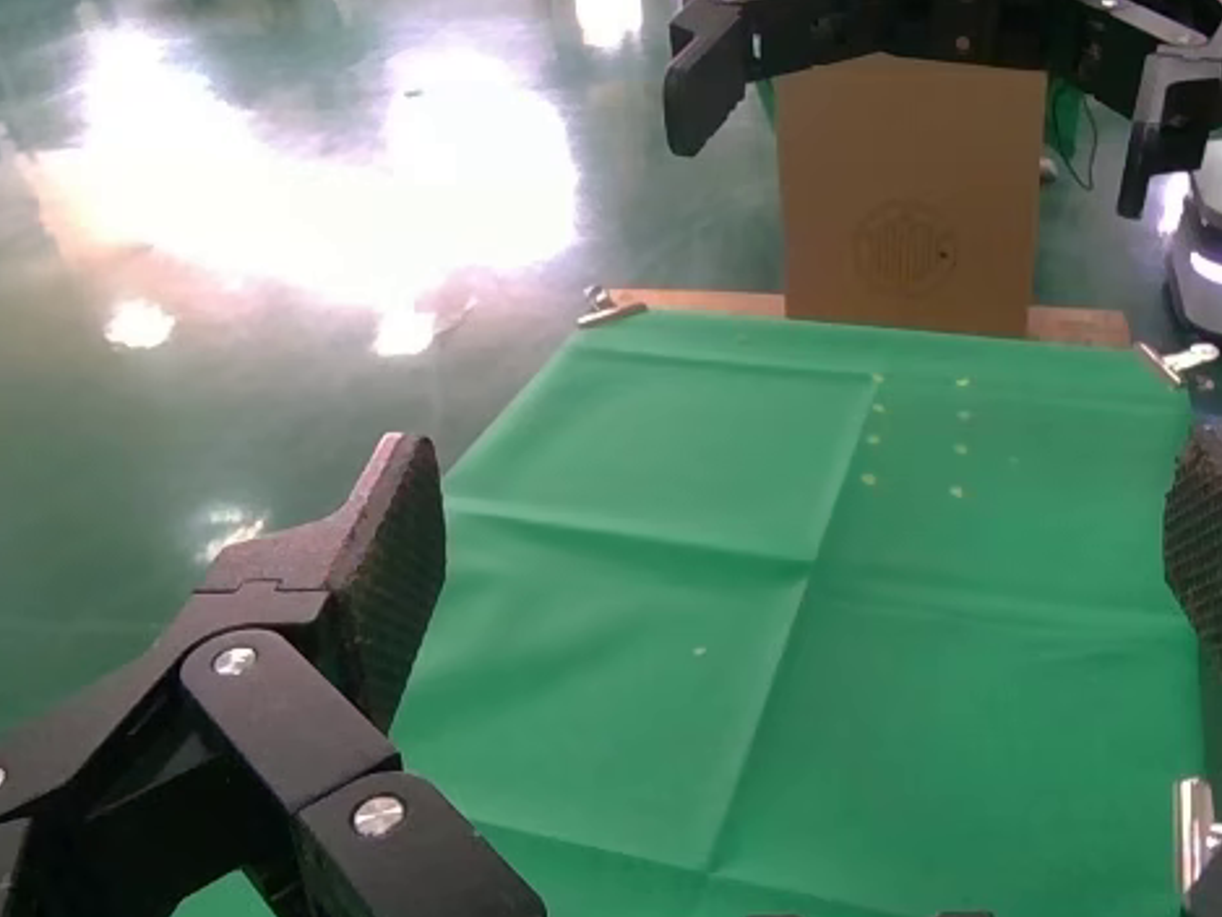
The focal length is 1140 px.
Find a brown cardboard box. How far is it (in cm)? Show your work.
Position in the image: (908, 134)
Endpoints: (782, 186), (1034, 200)
Apparent size = sqrt((1034 - 782)**2 + (200 - 186)**2) = 252 px
Actual size ~ 33.0 cm
Depth = focal length * actual size / apparent size = 1140 * 33.0 / 252 = 149.3 cm
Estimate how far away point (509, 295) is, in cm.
256.7
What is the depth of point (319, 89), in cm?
369.3
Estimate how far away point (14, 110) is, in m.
3.619
